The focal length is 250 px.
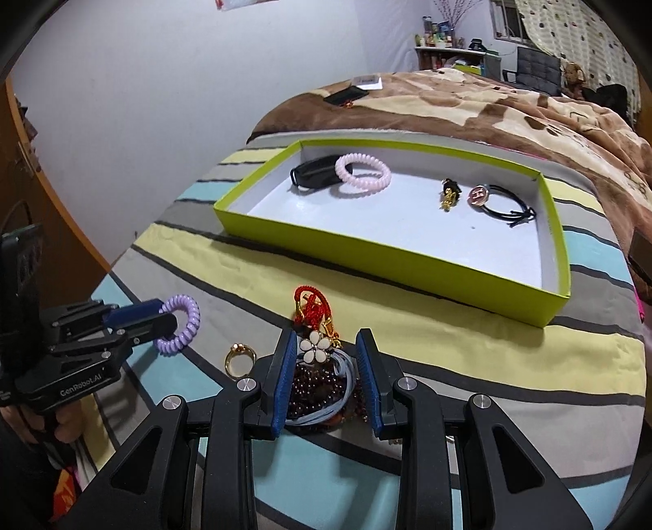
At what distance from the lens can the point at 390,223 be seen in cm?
19.1

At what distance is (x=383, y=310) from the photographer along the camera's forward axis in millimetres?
144

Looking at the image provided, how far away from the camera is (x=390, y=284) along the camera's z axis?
6.09 inches

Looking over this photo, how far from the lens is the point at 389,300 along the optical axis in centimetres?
14.7

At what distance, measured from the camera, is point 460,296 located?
129 mm

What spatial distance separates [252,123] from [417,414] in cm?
163.1

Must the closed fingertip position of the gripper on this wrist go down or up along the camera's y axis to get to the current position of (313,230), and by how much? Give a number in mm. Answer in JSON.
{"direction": "up", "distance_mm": 64}

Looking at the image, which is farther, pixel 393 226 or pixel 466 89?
pixel 466 89

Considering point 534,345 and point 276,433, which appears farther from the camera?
point 534,345

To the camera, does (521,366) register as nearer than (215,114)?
Yes

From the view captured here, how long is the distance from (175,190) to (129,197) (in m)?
0.29

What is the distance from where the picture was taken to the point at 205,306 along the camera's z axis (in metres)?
0.18

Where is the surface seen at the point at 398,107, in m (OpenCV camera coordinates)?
(0.219, -0.494, 0.601)

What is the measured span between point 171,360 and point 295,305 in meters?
0.10

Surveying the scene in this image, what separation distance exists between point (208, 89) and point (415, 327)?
1543 millimetres

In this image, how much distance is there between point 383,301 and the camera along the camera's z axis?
0.15 meters

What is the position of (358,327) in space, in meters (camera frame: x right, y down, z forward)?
(0.019, 0.031, 0.141)

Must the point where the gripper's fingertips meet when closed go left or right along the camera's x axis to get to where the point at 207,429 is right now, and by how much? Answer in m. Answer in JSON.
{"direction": "left", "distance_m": 0.039}

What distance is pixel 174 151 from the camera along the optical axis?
1111 millimetres

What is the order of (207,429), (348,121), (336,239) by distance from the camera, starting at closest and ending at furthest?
1. (207,429)
2. (336,239)
3. (348,121)

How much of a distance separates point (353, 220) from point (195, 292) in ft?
0.48

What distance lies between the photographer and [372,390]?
3.03 inches

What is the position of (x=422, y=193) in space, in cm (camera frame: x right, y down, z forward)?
(8.9, -7.4, 20.9)

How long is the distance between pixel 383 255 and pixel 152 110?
1.50m

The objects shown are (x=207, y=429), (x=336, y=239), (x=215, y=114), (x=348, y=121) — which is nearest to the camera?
(x=207, y=429)

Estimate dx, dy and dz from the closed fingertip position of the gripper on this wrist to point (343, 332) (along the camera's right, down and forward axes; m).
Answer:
(0.010, -0.003, 0.012)

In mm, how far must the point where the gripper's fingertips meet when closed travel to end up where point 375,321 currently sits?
32
